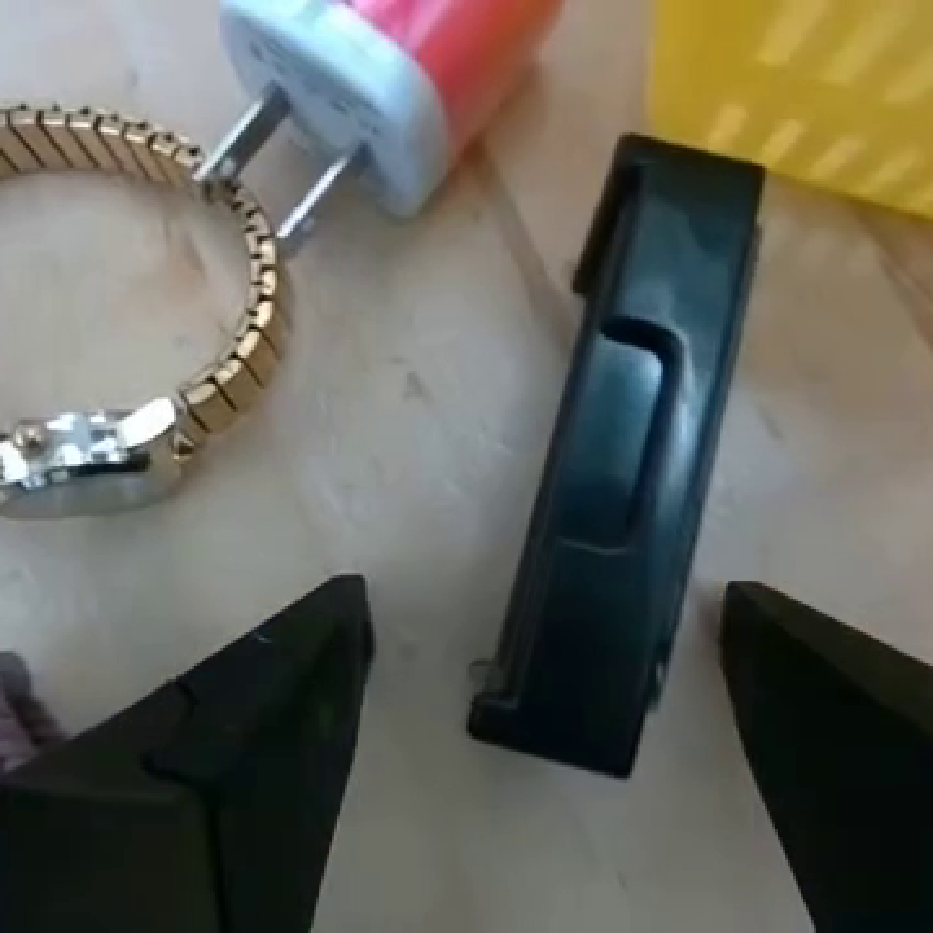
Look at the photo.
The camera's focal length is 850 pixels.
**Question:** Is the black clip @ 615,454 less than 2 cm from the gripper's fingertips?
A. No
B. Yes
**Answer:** A. No

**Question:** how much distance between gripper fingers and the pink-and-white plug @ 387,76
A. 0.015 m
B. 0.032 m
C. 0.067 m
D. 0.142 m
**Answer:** C. 0.067 m

